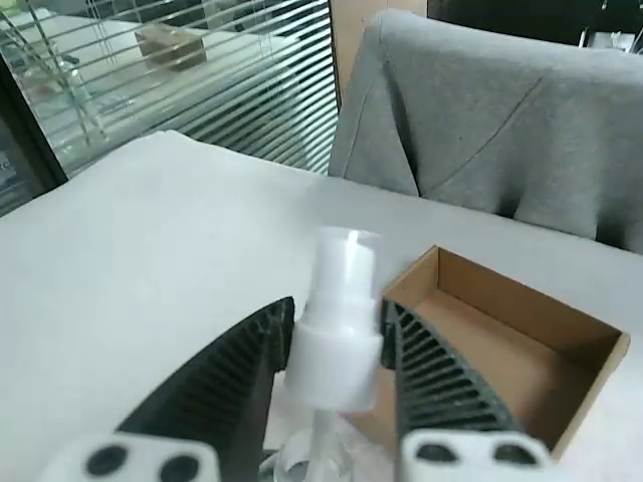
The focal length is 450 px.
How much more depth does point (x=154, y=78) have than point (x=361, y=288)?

61 centimetres farther.

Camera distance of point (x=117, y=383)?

Looks like 37 centimetres.

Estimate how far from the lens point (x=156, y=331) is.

41 centimetres, roughly.

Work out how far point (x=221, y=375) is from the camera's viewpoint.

Estimated at 10 centimetres.

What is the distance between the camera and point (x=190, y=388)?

I'd estimate 9 centimetres.

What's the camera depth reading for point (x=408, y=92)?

44 centimetres from the camera.

